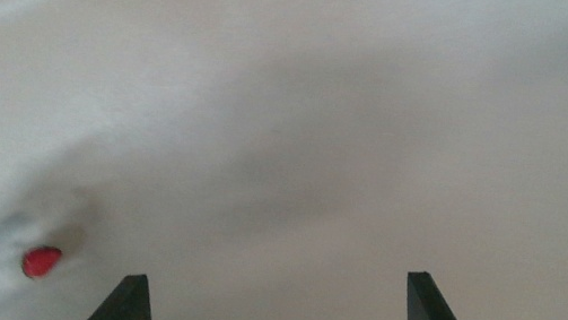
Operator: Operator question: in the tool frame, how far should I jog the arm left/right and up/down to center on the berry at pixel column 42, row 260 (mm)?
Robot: 279 mm left; 132 mm down
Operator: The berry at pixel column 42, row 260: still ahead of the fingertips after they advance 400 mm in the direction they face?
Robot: no
